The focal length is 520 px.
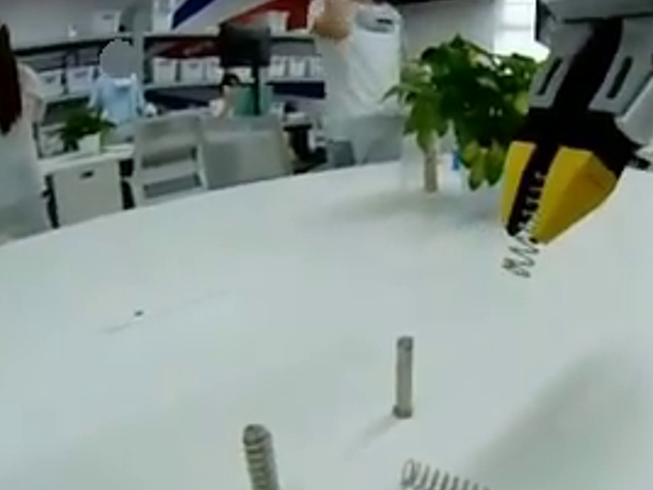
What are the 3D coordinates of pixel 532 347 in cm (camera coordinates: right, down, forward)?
(18.2, 9.0, 42.7)

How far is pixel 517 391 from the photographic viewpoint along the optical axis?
0.36 m

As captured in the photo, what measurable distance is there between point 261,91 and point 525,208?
4.22m

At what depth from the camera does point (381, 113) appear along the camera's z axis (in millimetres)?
1654

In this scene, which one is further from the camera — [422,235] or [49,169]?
[49,169]

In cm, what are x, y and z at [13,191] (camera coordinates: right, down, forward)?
(-83.1, -16.3, 117.1)

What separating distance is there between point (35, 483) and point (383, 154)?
5.020 ft

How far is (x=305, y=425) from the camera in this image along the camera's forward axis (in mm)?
342

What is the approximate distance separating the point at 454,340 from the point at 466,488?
7.87 inches

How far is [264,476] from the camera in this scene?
0.821ft

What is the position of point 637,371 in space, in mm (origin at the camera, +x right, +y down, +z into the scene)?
(261, 105, 370)

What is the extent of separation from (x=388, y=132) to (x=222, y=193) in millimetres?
669

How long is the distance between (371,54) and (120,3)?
456.6 cm

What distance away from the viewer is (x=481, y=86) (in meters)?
0.81

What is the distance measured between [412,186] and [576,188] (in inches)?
37.80

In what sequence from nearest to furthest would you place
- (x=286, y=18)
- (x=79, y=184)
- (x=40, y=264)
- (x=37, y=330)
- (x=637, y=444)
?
(x=637, y=444)
(x=37, y=330)
(x=40, y=264)
(x=79, y=184)
(x=286, y=18)

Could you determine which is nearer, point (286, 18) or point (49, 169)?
point (49, 169)

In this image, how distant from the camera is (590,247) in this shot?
2.375 ft

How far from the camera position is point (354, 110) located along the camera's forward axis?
5.518ft

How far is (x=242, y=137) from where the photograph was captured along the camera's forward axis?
2874 millimetres

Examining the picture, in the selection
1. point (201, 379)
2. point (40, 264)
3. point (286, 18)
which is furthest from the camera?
point (286, 18)

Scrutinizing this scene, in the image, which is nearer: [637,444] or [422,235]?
[637,444]

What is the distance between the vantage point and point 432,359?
0.42 m
